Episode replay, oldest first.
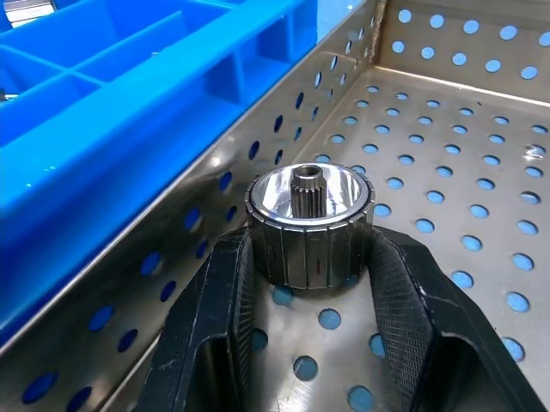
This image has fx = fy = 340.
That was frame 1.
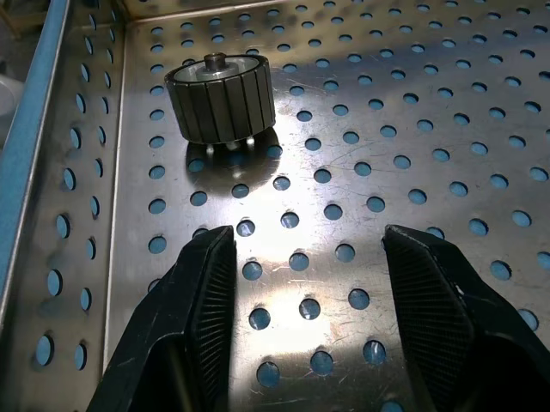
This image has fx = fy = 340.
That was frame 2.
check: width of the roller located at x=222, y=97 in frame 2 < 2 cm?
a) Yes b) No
b) No
